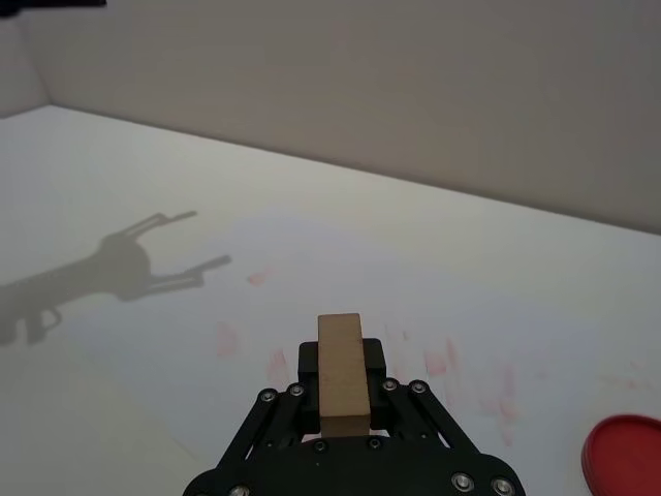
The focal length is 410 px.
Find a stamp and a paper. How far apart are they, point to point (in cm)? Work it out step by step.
Stamp: pixel (341, 375), depth ≈ 14.5 cm
Paper: pixel (341, 259), depth ≈ 32.2 cm
Offset in the image plane ≈ 3.6 cm
Depth offset = 32.2 - 14.5 = 17.7 cm
Total distance = √(offset in the image plane² + depth offset²) = √(3.6² + 17.7²) = 18.1 cm
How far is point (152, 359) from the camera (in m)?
0.258
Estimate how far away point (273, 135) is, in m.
0.497
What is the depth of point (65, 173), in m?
0.474
